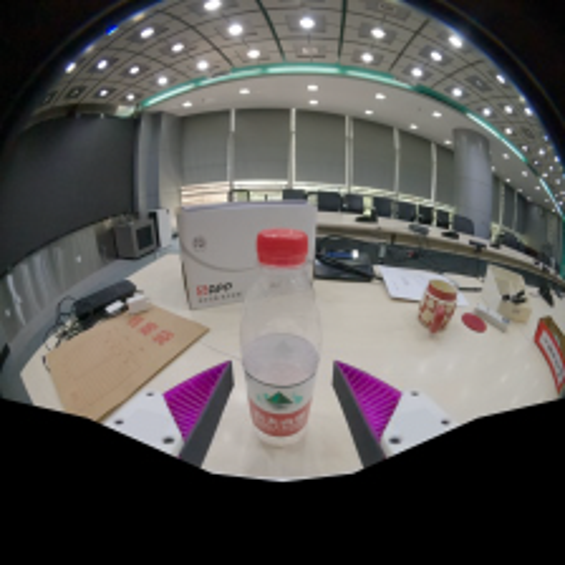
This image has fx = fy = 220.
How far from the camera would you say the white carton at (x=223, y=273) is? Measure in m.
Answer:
0.462 meters
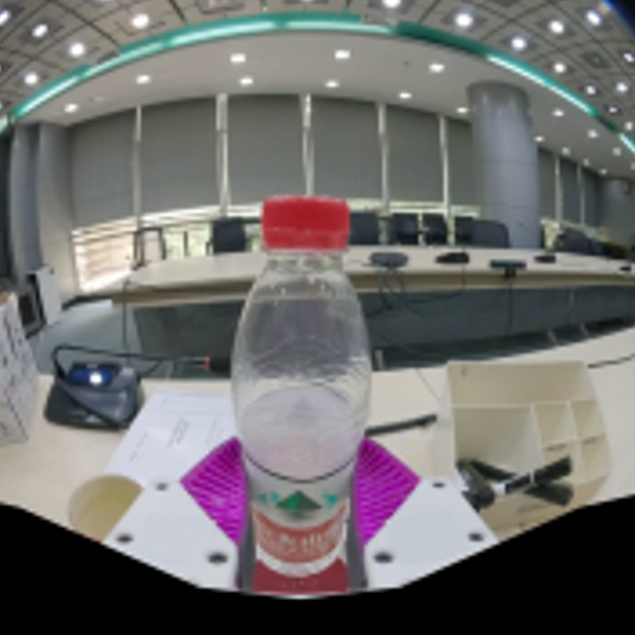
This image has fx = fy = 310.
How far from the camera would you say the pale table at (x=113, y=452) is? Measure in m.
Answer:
0.343 meters
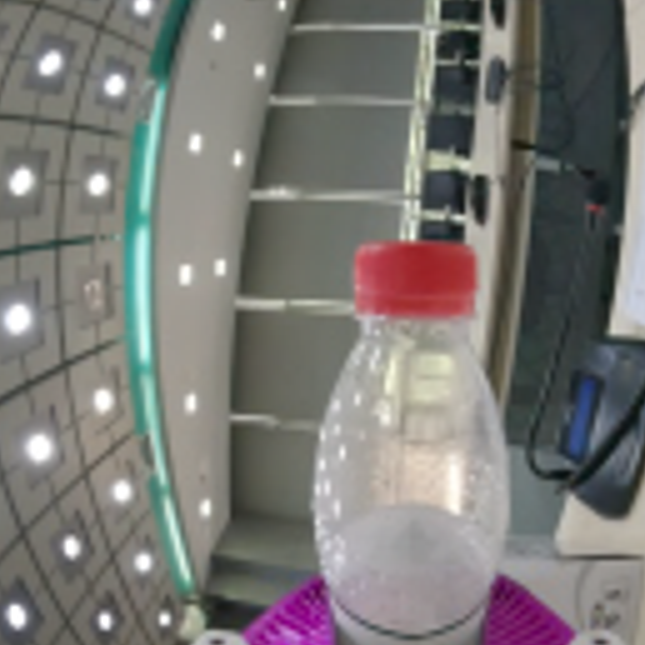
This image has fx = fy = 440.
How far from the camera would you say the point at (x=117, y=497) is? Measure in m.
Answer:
2.844 meters
